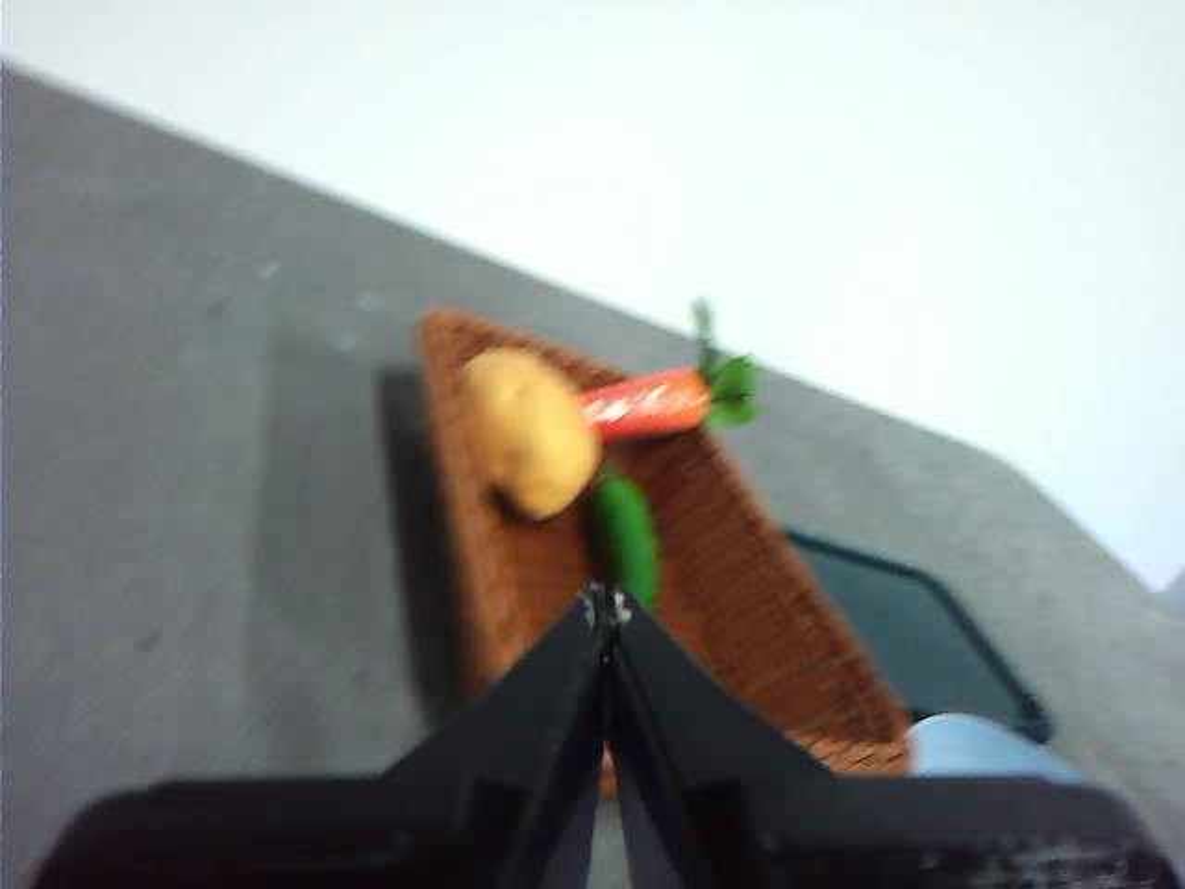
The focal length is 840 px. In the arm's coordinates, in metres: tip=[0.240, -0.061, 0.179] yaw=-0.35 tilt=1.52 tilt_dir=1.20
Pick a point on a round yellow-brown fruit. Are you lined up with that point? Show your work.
Round yellow-brown fruit: pixel (523, 432)
Going straight down, the gripper lands: below the image
Gap right in the image ≈ 0.000 m
Gap up in the image ≈ 0.264 m
Image right, in the arm's axes = (cos(yaw), sin(yaw)) = (cos(-0.35), sin(-0.35)) = (0.939, -0.343)
Image up, in the arm's axes = (-sin(yaw), cos(yaw)) = (0.343, 0.939)
Move = gap right × image right + gap up × image up = 0.000 × (0.939, -0.343) + 0.264 × (0.343, 0.939) = (0.091, 0.248) m
New position = tip + move = (0.240, -0.061) + (0.091, 0.248) = (0.331, 0.187) m
Distance to move = √(0.091² + 0.248²) = 0.264 m
Lined up (within 0.02 m)? 0.264 ≥ 0.02, so no
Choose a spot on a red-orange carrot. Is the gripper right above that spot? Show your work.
Red-orange carrot: pixel (643, 400)
Going straight down, the gripper lands: below the image
Gap right in the image ≈ 0.064 m
Gap up in the image ≈ 0.358 m
Image right, in the arm's axes = (cos(yaw), sin(yaw)) = (cos(-0.35), sin(-0.35)) = (0.939, -0.343)
Image up, in the arm's axes = (-sin(yaw), cos(yaw)) = (0.343, 0.939)
Move = gap right × image right + gap up × image up = 0.064 × (0.939, -0.343) + 0.358 × (0.343, 0.939) = (0.183, 0.314) m
New position = tip + move = (0.240, -0.061) + (0.183, 0.314) = (0.423, 0.253) m
Distance to move = √(0.183² + 0.314²) = 0.363 m
Lined up (within 0.02 m)? 0.363 ≥ 0.02, so no
